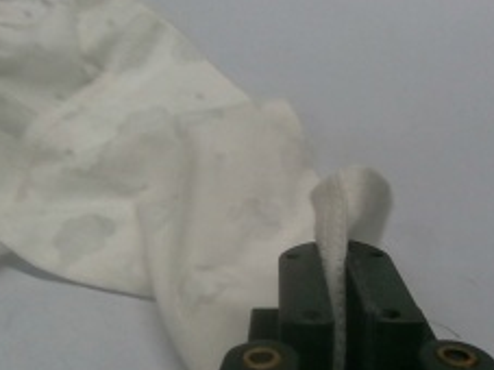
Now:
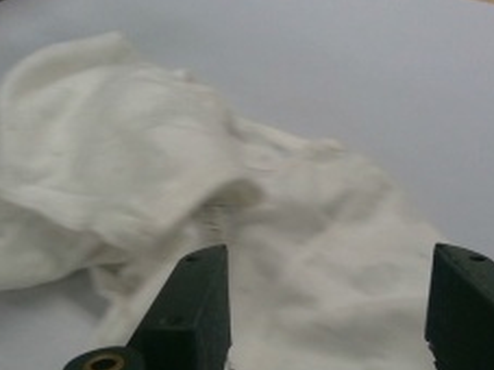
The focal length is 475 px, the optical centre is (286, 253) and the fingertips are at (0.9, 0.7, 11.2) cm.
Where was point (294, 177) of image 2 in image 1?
[45, 24]
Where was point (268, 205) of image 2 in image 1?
[3, 53]
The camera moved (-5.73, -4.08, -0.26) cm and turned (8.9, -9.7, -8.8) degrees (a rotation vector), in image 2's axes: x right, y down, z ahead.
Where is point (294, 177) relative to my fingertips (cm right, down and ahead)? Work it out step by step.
Match in image 1: (45, 24)
Lens distortion: small
Without the rotation = (45, 24) rotated by (-8.9, 9.7, 8.8) degrees = (177, 96)
Shift in x = 177 - 294 = -117 px
Pixels from centre = 177 - 286 = -109 px
Depth = (focal length * move right - pixels from centre * move ahead) / shift = (475 * (-5.73) - (-109) * (-0.26)) / (-117) = (-2721.75 - 28.34) / (-117) = -2750.09 / (-117) = 23.5 cm
Right of the camera = (x - centre x) * depth / focal length = (294 - 286) * 23.5 / 475 = 0.4 cm
Down from the camera = (y - centre y) * depth / focal length = (177 - 253) * 23.5 / 475 = -3.8 cm
From the fingertips = (right, down, depth) - fingertips = (0.4, -3.8, 23.5) - (0.9, 0.7, 11.2) = (-0.5, -4.5, 12.3) cm
Is that point where the fingertips would close? no
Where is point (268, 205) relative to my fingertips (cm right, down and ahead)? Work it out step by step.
Match in image 1: (3, 53)
Lens distortion: small
Without the rotation = (3, 53) rotated by (-8.9, 9.7, 8.8) degrees = (138, 117)
Shift in x = 138 - 268 = -130 px
Pixels from centre = 138 - 286 = -148 px
Depth = (focal length * move right - pixels from centre * move ahead) / shift = (475 * (-5.73) - (-148) * (-0.26)) / (-130) = (-2721.75 - 38.48) / (-130) = -2760.23 / (-130) = 21.2 cm
Right of the camera = (x - centre x) * depth / focal length = (268 - 286) * 21.2 / 475 = -0.8 cm
Down from the camera = (y - centre y) * depth / focal length = (205 - 253) * 21.2 / 475 = -2.1 cm
From the fingertips = (right, down, depth) - fingertips = (-0.8, -2.1, 21.2) - (0.9, 0.7, 11.2) = (-1.7, -2.8, 10.0) cm
Is that point where the fingertips would close? no
